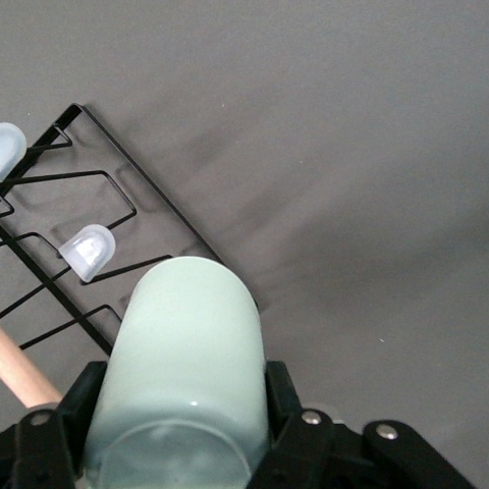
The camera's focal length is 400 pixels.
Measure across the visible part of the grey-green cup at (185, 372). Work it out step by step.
Physical span ≈ 5.5 cm
Endpoints: (105, 372), (264, 372)
Apparent span = 264 - 105 = 159 px
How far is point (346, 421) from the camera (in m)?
0.345
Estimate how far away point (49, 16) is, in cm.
31.2
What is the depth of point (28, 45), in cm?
31.8
